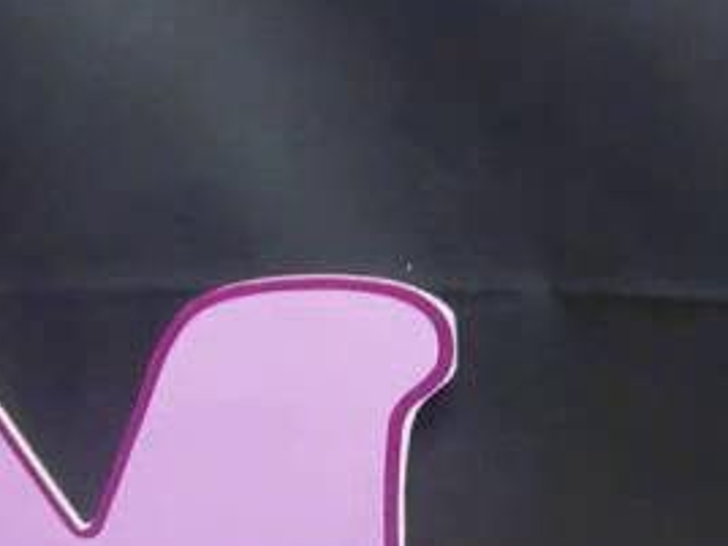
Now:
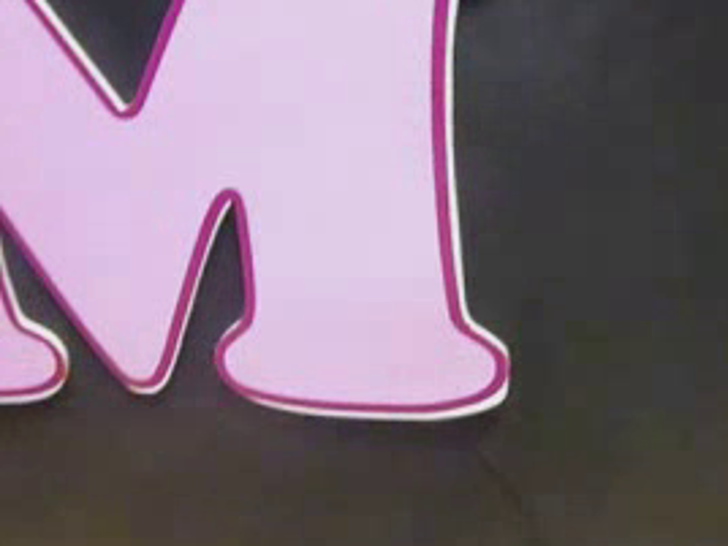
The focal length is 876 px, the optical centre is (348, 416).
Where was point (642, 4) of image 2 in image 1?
[591, 419]
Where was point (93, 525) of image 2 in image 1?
out of view
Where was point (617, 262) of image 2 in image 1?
out of view
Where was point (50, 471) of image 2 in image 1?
out of view
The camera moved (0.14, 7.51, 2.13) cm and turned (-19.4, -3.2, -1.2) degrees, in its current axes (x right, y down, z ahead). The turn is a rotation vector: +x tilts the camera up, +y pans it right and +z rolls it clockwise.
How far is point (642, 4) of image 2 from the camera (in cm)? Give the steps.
Same point in image 1: (591, 419)
Lens distortion: too large to triangulate
Depth by eye ≈ 29.5 cm
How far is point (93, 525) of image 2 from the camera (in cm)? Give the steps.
Same point in image 1: out of view, so can't triangulate
Depth by eye ≈ 53.5 cm
